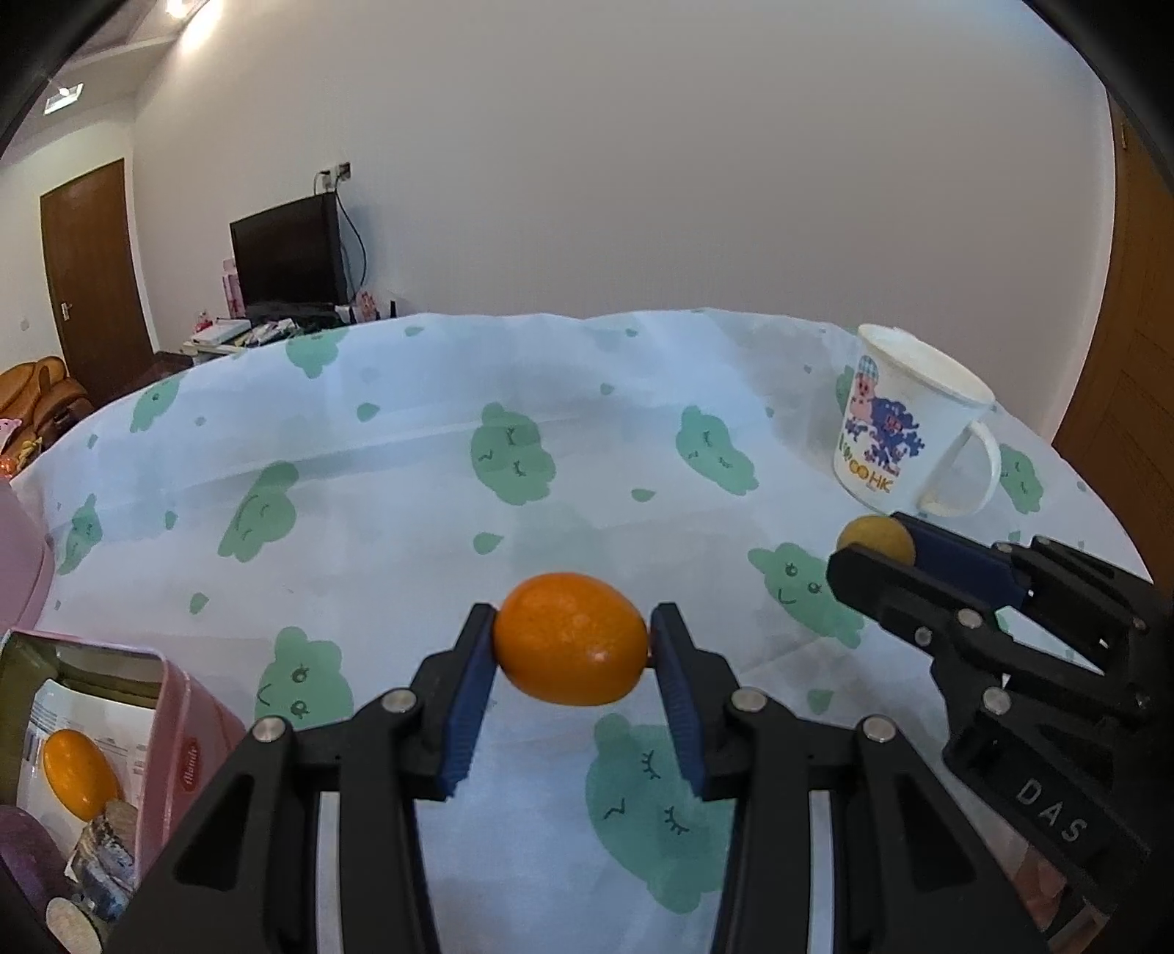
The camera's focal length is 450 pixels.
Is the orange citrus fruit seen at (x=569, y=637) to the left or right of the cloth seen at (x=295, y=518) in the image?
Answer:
right
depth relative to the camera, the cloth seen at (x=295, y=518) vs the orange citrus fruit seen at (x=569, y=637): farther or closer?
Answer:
farther
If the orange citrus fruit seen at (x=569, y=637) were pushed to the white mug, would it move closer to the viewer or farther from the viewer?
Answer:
farther
